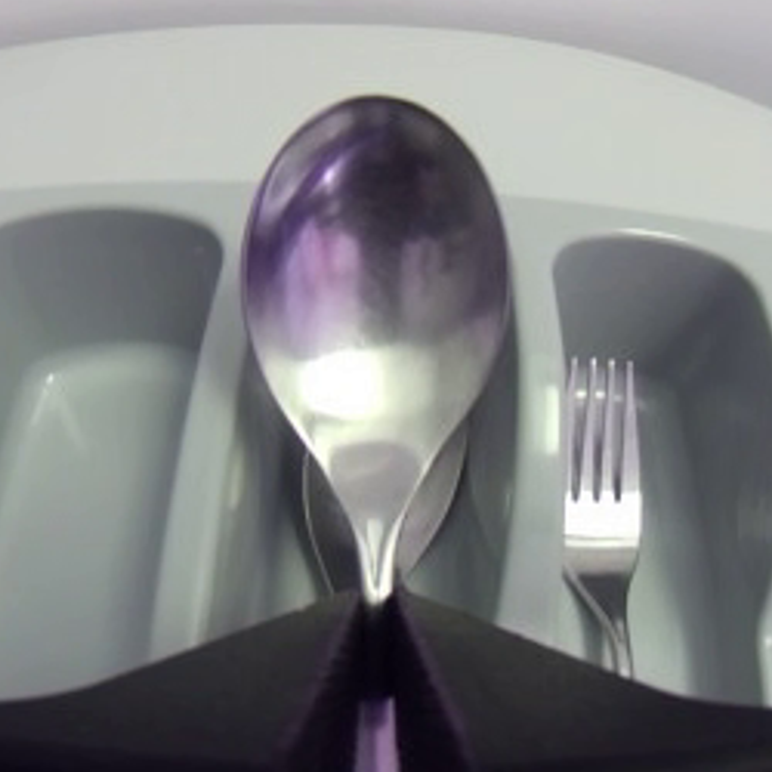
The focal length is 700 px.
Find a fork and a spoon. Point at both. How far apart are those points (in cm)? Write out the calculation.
Fork: at (603, 412), depth ≈ 18.2 cm
Spoon: at (375, 254), depth ≈ 9.7 cm
Difference across the image ≈ 6.3 cm
Depth difference = 18.2 − 9.7 = 8.5 cm
Straight-line distance = √(difference across the image² + depth difference²) = √(6.3² + 8.5²) = 10.6 cm
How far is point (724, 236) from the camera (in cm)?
16.4
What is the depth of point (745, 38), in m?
0.332
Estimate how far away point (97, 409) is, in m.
0.194
